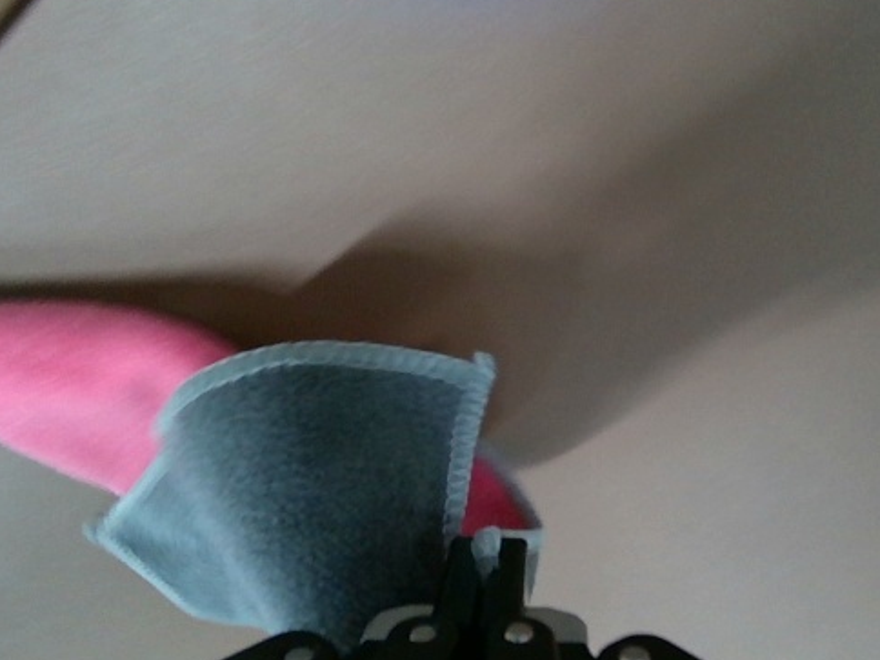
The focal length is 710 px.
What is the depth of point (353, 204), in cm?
19.2
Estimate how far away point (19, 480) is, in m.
0.250
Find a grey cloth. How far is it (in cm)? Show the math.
Pixel: (299, 502)
Endpoints: (251, 625), (317, 341)
Span in the image = √((317 - 251)² + (625 - 341)²) = 292 px
True span ≈ 6.6 cm
Depth = focal length · true span / span in the image = 710 · 6.6 / 292 = 16.0 cm
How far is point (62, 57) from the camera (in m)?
0.171
